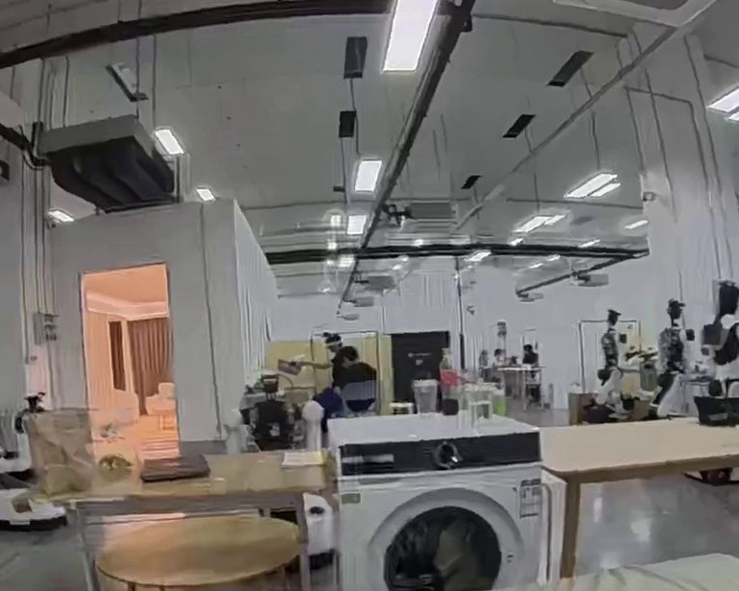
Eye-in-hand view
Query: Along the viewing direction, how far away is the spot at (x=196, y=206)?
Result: Maybe 6.41 m.
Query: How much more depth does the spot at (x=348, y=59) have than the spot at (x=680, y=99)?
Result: Roughly 0.98 m.
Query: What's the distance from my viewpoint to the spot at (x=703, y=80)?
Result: It's about 6.32 m away.
